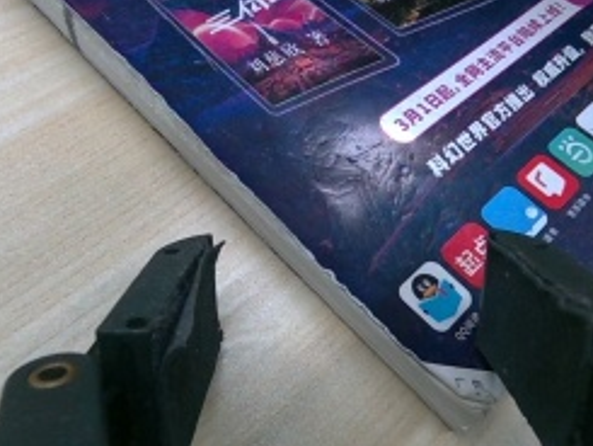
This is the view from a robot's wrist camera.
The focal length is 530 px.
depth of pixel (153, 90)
12.7 centimeters
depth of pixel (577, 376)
6.5 centimeters
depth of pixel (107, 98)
14.0 centimeters
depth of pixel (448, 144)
13.0 centimeters
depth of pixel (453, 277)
11.1 centimeters
